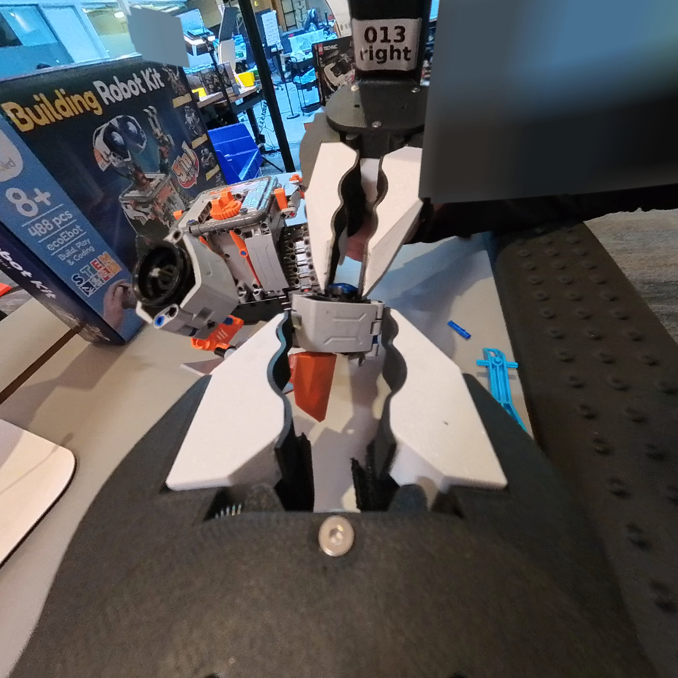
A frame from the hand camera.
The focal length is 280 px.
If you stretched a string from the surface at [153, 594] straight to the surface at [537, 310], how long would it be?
Close to 28.0 cm.

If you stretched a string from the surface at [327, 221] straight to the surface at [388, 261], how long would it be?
Close to 4.0 cm.

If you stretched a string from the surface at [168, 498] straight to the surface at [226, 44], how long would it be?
Close to 373.2 cm.

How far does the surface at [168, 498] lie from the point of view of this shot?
Around 5.8 cm.

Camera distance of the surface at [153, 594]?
The camera is 4.3 cm from the surface at [153, 594].

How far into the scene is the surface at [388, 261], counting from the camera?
15.0 cm, roughly.

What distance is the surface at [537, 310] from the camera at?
The camera is 23.6 cm from the surface at [537, 310].

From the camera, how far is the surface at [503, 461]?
Somewhere near 6.5 cm.

